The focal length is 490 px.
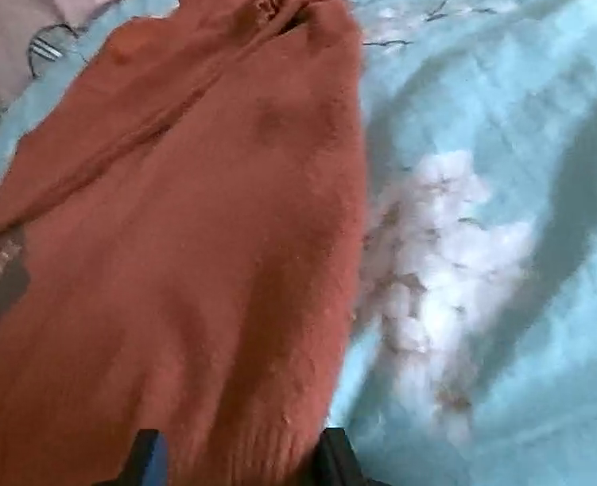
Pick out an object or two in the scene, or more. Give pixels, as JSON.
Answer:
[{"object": "sweater", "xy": [180, 239]}]

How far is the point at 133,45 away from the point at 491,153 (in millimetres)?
477

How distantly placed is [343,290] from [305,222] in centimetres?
3.3

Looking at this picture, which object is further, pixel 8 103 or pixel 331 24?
pixel 8 103

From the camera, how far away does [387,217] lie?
0.466 ft

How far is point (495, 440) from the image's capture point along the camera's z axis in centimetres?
9.0

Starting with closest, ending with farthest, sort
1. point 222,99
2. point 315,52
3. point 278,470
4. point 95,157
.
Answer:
point 278,470, point 315,52, point 222,99, point 95,157

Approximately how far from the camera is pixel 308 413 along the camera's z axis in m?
0.112

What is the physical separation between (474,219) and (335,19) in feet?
0.593

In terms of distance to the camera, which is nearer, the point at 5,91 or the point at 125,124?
the point at 125,124

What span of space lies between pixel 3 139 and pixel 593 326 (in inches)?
33.50

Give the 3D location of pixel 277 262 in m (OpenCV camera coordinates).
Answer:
(-0.006, 0.006, 0.152)

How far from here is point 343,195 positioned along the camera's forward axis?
154 mm

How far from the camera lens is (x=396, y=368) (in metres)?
0.111

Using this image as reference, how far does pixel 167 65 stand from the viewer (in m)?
0.406

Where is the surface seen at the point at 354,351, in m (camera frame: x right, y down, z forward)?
(0.014, 0.027, 0.120)

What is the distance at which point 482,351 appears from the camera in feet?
0.336

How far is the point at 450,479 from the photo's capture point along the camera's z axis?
3.56 inches
